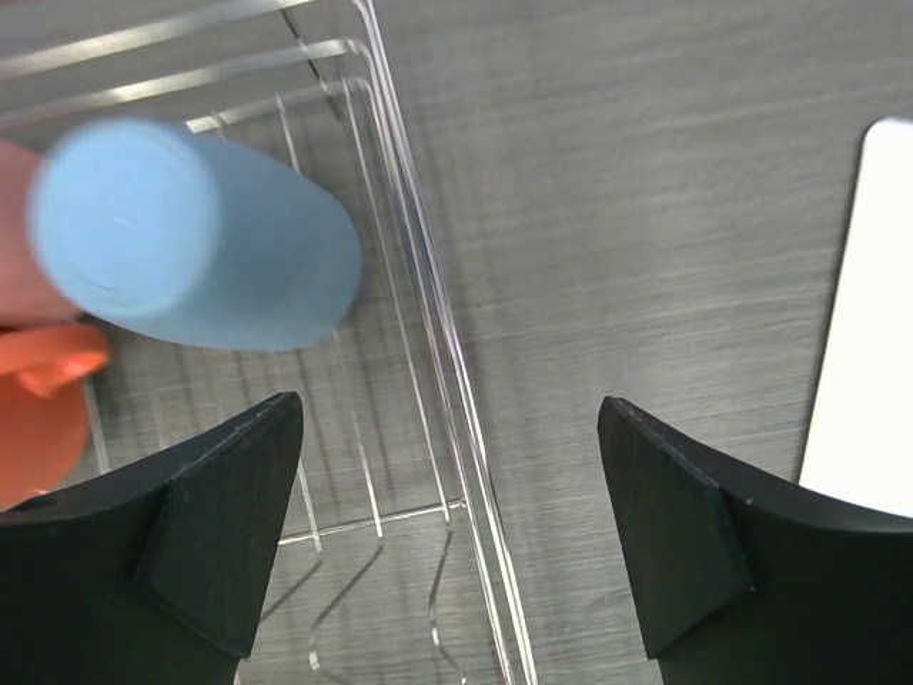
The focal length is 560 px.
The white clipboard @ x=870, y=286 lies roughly 23.3 cm from the fingertips.
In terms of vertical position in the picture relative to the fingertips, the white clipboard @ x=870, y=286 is further up.
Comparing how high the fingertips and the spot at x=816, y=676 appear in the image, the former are higher.
